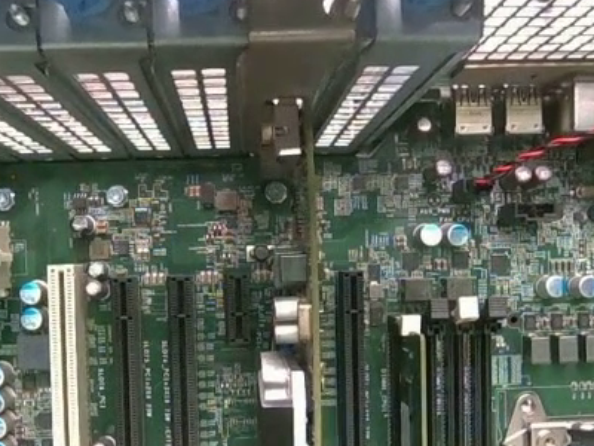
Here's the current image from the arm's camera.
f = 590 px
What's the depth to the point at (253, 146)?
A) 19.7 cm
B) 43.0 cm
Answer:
A
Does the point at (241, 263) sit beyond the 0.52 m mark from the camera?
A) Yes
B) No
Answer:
B
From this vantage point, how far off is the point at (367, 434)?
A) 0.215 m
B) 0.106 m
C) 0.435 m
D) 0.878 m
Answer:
A
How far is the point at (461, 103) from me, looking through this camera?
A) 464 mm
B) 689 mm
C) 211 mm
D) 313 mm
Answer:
C
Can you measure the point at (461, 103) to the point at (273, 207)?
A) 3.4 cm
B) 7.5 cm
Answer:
B
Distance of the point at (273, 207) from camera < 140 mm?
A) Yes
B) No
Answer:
B
